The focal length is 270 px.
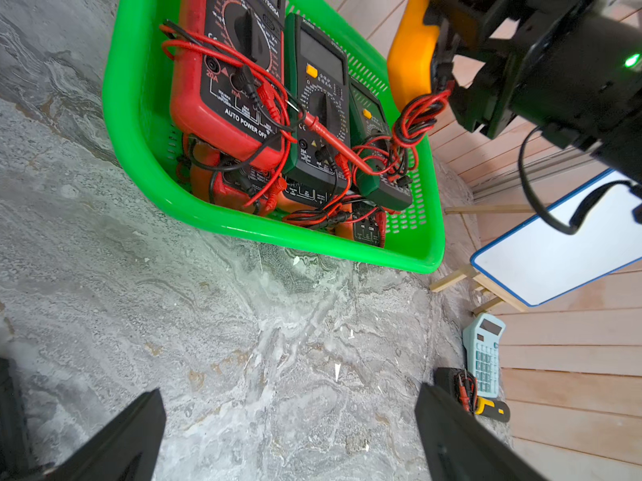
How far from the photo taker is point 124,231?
0.198 m

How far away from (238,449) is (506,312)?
741 mm

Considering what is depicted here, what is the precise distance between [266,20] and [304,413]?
0.338 metres

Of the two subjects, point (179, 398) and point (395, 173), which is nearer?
point (179, 398)

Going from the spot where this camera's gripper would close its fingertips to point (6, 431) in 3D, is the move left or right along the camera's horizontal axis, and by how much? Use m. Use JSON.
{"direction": "left", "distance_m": 0.148}

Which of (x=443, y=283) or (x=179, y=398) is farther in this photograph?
(x=443, y=283)

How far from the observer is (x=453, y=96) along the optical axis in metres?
0.224

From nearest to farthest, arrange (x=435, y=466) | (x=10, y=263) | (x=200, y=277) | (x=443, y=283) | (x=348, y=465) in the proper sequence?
(x=435, y=466) → (x=10, y=263) → (x=200, y=277) → (x=348, y=465) → (x=443, y=283)

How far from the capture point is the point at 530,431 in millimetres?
636

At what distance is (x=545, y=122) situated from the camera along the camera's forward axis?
185 mm

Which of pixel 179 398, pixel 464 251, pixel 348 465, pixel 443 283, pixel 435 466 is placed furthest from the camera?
pixel 464 251

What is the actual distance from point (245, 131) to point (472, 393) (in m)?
0.477

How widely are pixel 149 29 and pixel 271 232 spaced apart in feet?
0.452

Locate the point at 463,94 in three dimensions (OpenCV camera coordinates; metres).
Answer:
(0.106, -0.103, 0.220)

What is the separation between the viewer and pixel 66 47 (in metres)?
0.199

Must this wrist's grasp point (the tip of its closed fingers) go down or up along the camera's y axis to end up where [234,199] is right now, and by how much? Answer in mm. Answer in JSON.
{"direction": "up", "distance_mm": 83}

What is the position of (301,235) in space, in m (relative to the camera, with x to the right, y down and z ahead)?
(-0.015, -0.003, 0.196)

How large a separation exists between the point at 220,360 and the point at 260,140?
175mm

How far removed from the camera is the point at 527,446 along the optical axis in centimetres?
63.1

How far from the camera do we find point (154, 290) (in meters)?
0.203

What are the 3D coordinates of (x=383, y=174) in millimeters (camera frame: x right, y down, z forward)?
(65, -65, 299)

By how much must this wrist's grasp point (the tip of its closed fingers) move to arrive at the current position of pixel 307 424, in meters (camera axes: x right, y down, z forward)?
(-0.004, 0.124, 0.178)

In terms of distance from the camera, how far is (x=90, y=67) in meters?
0.208

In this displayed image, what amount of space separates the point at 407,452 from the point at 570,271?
419 mm

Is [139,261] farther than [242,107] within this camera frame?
Yes

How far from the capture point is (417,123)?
0.226 metres

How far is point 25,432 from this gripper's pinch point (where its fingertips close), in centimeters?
15.6
